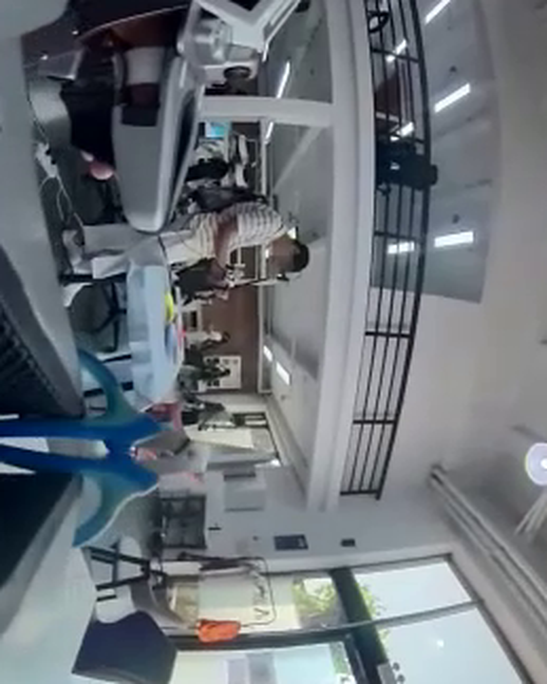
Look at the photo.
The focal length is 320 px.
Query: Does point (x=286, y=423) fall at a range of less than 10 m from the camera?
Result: yep
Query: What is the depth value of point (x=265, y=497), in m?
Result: approx. 4.64 m
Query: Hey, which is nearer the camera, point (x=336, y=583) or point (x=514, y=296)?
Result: point (x=336, y=583)
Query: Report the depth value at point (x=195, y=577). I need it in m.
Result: approx. 3.28 m
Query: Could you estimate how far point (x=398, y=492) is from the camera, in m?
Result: approx. 5.02 m
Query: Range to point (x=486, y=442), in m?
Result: approx. 5.11 m
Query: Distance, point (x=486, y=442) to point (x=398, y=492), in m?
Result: approx. 1.91 m
